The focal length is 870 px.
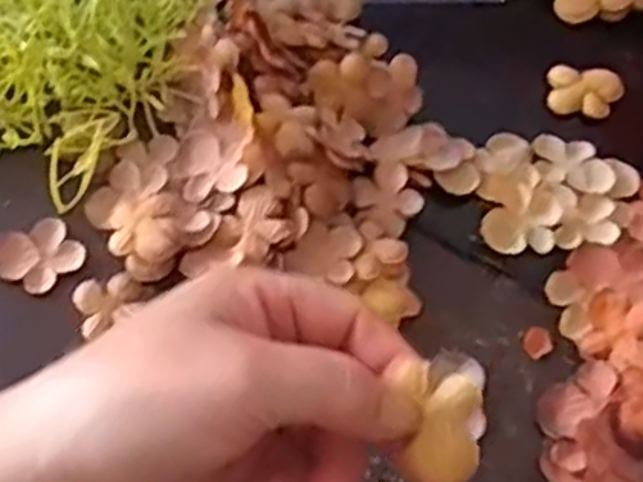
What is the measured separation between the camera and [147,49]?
0.400 m

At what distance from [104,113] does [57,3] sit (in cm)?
5.2

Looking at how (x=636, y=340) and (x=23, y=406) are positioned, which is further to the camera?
(x=636, y=340)

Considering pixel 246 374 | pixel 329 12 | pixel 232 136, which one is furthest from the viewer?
pixel 329 12

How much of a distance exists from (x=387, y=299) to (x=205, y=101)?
0.398ft

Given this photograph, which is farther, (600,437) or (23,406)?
(600,437)

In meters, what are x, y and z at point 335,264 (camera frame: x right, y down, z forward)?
(0.005, 0.010, 0.365)

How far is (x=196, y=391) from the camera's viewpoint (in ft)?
0.750

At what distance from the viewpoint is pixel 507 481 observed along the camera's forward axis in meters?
0.343

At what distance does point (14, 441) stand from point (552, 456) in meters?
0.209

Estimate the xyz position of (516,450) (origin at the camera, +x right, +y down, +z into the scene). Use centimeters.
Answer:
(7.6, 8.2, 35.0)

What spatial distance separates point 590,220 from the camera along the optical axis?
0.397 m

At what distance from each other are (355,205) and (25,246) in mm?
144

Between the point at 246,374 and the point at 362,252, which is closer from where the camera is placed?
the point at 246,374

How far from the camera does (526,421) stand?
1.166 feet

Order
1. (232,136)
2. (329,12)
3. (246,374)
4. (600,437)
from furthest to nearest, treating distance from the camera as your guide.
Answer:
(329,12), (232,136), (600,437), (246,374)

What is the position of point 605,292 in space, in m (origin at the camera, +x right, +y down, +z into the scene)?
(0.116, 0.021, 0.371)

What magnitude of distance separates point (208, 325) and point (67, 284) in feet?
0.439

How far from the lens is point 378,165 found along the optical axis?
0.391 m

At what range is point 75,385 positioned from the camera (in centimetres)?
24.2

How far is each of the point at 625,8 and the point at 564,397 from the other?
8.63 inches

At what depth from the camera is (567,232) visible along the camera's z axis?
39.2 cm

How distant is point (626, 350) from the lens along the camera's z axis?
1.190ft
